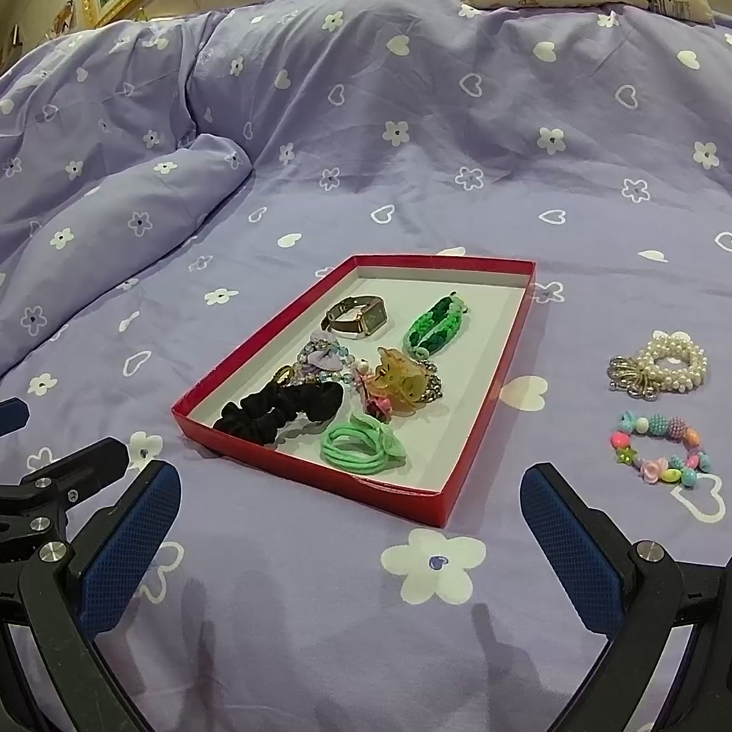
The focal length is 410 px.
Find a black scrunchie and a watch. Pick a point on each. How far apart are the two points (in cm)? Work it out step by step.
Black scrunchie: pixel (255, 422), depth ≈ 26.9 cm
Watch: pixel (370, 319), depth ≈ 37.2 cm
Gap across the image ≈ 11.2 cm
Depth gap = 37.2 - 26.9 = 10.3 cm
Distance = √(gap across the image² + depth gap²) = √(11.2² + 10.3²) = 15.2 cm
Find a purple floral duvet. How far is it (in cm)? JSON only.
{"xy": [81, 229], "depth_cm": 55.4}
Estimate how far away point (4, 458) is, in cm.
30.4
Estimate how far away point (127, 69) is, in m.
0.700
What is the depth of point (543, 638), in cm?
11.2
